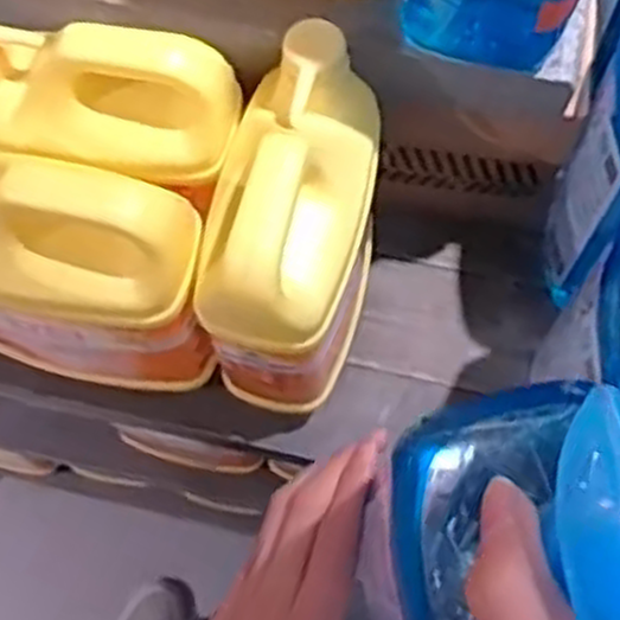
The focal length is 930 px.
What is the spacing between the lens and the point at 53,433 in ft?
3.481

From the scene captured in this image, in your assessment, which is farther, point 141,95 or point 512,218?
point 512,218

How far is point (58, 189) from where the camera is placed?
0.401 m

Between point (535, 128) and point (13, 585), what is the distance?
1.230 meters

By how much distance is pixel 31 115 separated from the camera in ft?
1.487

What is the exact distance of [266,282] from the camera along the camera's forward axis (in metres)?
0.395

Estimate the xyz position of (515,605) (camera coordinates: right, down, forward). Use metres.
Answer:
(0.046, 0.065, 0.215)

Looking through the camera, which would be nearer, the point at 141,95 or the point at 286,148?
the point at 286,148

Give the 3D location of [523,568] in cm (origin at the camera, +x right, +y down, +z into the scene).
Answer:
(4.8, 5.7, 21.6)

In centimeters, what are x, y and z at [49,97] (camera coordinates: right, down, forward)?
(-12.8, -10.5, 44.7)

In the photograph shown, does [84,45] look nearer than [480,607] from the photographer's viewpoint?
No

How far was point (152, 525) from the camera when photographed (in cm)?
151.3

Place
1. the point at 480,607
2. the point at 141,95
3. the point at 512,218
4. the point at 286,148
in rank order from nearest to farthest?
the point at 480,607 < the point at 286,148 < the point at 141,95 < the point at 512,218

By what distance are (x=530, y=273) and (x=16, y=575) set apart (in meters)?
1.111

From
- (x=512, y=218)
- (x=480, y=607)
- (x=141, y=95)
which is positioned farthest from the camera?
(x=512, y=218)

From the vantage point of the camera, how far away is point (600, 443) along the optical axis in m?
0.213

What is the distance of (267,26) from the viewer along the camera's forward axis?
1.529 feet

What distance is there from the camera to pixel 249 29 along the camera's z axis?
1.532ft

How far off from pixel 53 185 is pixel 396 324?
28.0 centimetres

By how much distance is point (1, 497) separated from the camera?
1469mm

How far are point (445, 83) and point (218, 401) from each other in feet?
0.805

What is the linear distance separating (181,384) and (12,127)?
18.8cm

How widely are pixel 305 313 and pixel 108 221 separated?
0.317ft
